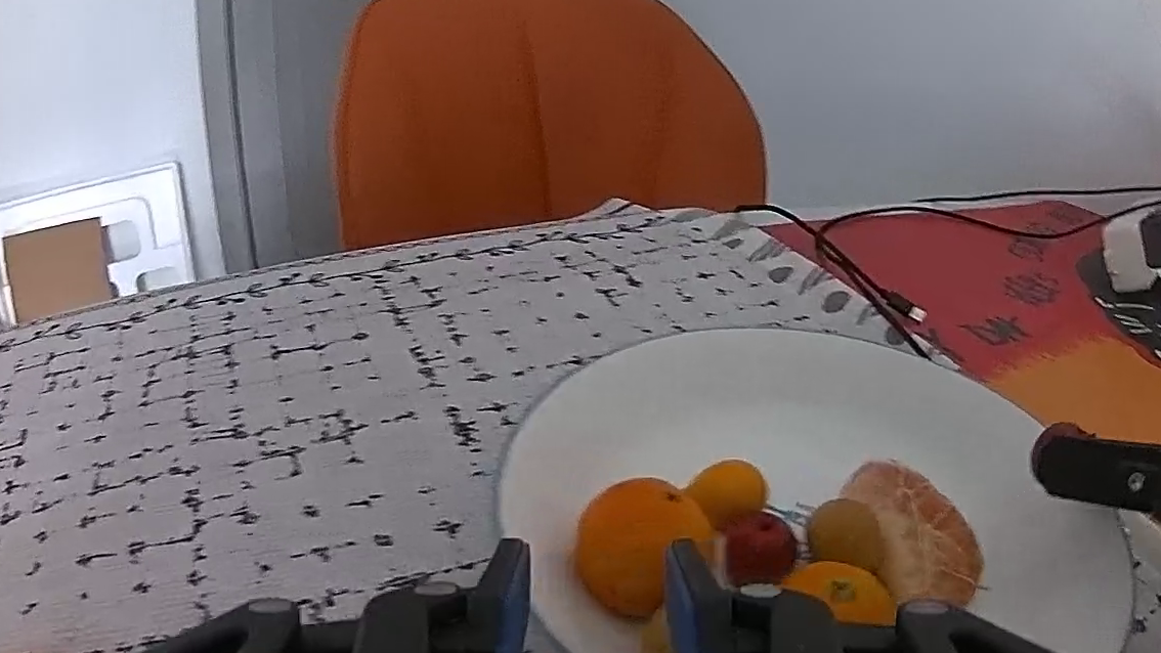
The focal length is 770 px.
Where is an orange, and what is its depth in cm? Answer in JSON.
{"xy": [629, 526], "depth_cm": 21.0}
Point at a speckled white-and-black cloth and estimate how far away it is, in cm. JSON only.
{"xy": [83, 485], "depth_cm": 25.2}
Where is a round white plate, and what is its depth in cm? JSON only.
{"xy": [805, 406], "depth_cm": 29.7}
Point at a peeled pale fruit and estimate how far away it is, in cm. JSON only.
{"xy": [936, 559], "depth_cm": 22.3}
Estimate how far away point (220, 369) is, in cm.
33.2
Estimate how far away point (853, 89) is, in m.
1.02
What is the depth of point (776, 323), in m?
0.40
